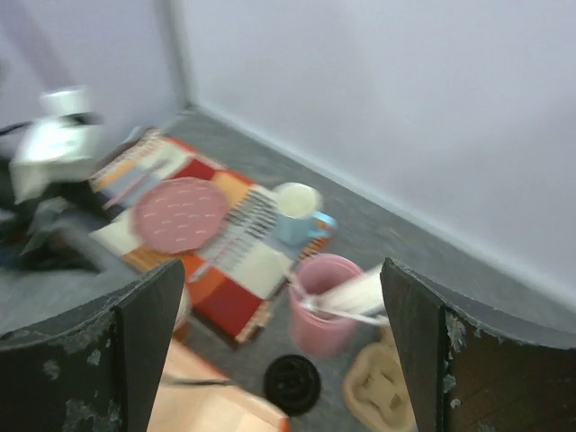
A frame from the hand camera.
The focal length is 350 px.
[request] Would you say the surface at 480,129 or the surface at 71,72 is farther from the camera?
[reply] surface at 71,72
[request] Okay, how far behind the surface at 45,191 does the surface at 482,258 sit? Answer in cm.
[reply] 39.8
[request] The surface at 203,205 is it farther from camera than the surface at 83,286? True or false?
[reply] True
[request] What's the camera's distance to the surface at 269,177? Answer in cm.
[reply] 82.1
[request] Distance between the surface at 71,72 and the surface at 480,129 please
Answer in cm.
[reply] 79.2
[request] Please give distance of the surface at 269,177 from the surface at 482,258. Answer in cm.
[reply] 48.2
[request] If you measured straight from the surface at 203,205 to the surface at 83,286 with a ruler, what would you get? Answer in cm.
[reply] 27.2
